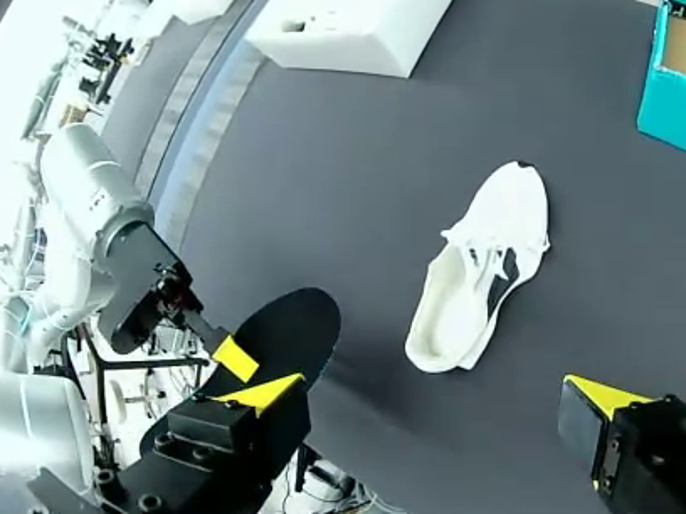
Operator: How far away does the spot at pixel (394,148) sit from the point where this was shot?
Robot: Its depth is about 55.9 centimeters.
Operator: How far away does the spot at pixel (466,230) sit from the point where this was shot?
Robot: Its depth is about 37.6 centimeters.
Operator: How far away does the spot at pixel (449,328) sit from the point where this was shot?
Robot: Its depth is about 40.1 centimeters.
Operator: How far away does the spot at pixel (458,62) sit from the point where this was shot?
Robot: Its depth is about 51.7 centimeters.
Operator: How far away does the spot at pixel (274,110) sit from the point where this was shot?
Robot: Its depth is about 75.9 centimeters.
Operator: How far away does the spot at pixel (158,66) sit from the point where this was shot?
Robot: Its depth is about 142.6 centimeters.
